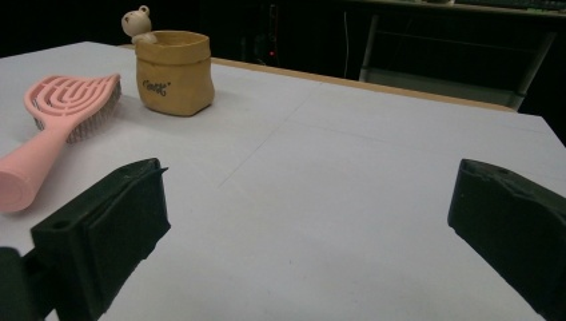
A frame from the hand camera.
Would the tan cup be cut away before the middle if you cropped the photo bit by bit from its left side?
Yes.

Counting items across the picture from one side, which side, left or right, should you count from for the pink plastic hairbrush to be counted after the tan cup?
Right.

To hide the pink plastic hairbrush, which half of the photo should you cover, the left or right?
Left.

